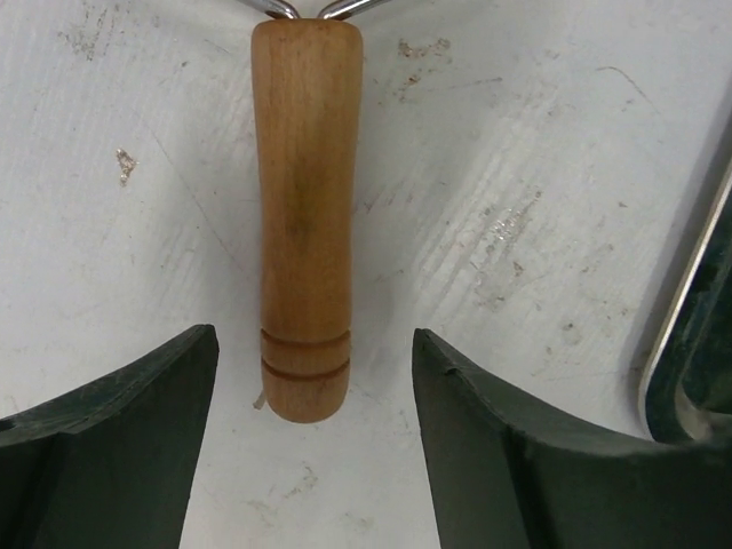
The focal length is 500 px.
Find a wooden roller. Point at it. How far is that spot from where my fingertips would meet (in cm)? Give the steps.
Where the fingertips would meet: at (312, 337), depth ≈ 14.9 cm
Wooden roller: at (307, 50), depth ≈ 11.7 cm
Ahead = object depth − fingertip depth = 11.7 − 14.9 = -3.2 cm
Right of the fingertips ≈ 0.0 cm
Down from the fingertips ≈ -7.2 cm
Total distance = √(ahead² + right² + down²) = √((-3.2)² + 0.0² + (-7.2)²) = 7.9 cm
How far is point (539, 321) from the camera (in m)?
0.173
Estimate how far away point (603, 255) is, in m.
0.165
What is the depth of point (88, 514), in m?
0.073
